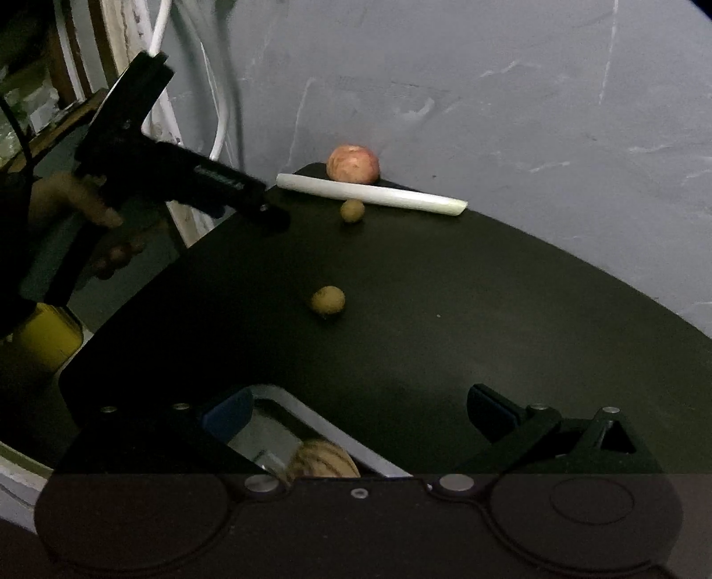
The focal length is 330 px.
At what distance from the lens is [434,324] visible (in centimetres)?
28.8

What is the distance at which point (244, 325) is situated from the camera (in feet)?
0.971

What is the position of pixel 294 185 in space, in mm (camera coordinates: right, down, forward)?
(-86, -160, 414)

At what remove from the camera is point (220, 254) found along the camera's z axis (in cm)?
35.8

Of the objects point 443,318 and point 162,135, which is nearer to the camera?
point 443,318

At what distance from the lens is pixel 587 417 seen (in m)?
0.221

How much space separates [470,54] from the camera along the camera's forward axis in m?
0.252

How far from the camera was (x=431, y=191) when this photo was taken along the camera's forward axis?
413mm

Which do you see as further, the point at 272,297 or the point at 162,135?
the point at 162,135

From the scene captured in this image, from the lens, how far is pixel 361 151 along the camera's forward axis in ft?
1.302

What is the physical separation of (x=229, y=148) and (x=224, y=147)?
11 millimetres

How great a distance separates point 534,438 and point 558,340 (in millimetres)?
244

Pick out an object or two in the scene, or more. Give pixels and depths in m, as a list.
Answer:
- tray (284, 401): 0.235 m
- round striped fruit (322, 458): 0.177 m

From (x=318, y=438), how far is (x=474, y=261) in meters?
0.233

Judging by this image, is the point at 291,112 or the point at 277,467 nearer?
the point at 277,467

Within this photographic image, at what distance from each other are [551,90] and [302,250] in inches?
12.31

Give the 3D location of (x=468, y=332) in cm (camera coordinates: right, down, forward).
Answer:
(9.6, 2.3, 28.1)

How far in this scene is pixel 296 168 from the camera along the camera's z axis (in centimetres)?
53.1
